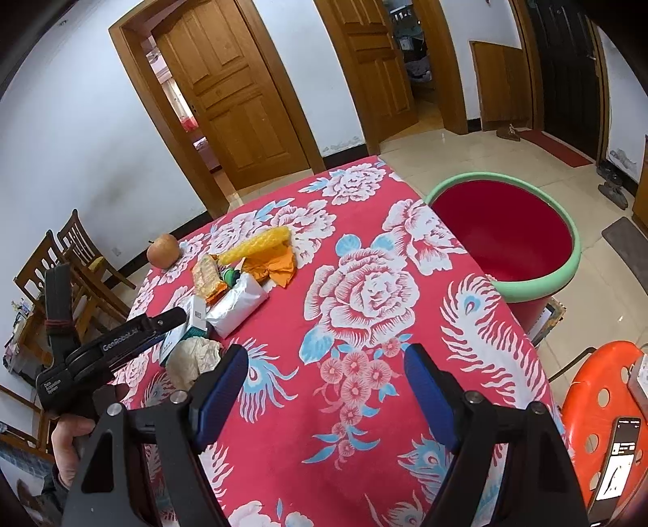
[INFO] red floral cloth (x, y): (365, 284)
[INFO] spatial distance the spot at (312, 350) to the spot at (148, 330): 140 mm.
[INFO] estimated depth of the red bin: 369 mm.
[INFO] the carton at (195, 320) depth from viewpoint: 223 mm.
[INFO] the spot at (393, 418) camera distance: 152 mm.
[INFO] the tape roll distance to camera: No tape roll in this image.
